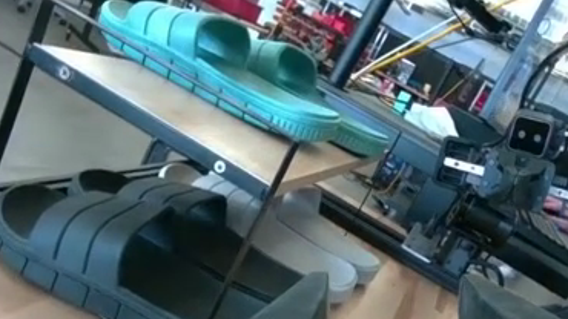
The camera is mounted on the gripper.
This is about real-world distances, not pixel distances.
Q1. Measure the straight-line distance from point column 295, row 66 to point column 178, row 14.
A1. About 0.162 meters apart.

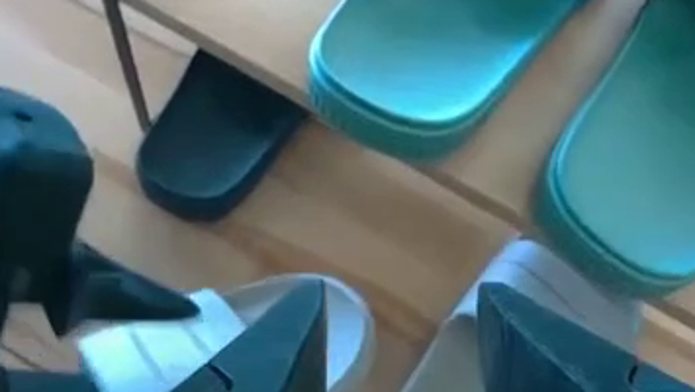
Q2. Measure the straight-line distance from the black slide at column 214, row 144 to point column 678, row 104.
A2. About 0.269 meters apart.

